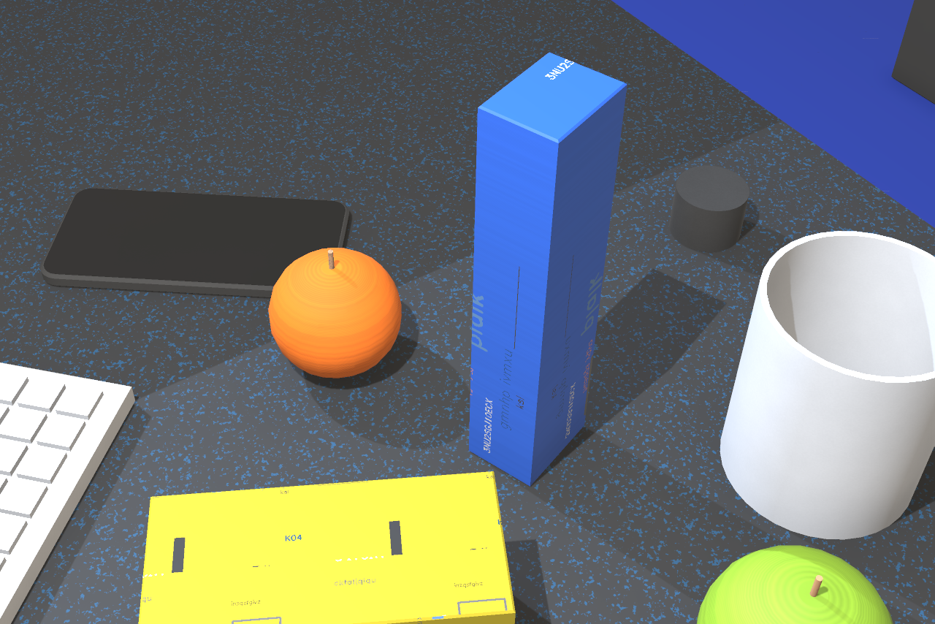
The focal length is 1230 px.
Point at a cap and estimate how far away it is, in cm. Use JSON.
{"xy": [708, 208], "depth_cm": 66.1}
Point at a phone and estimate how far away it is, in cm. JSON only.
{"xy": [188, 240], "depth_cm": 66.8}
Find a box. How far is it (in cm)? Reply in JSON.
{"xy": [540, 259], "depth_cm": 46.8}
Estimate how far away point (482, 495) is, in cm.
46.8
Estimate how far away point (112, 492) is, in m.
0.556
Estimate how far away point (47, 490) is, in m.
0.539
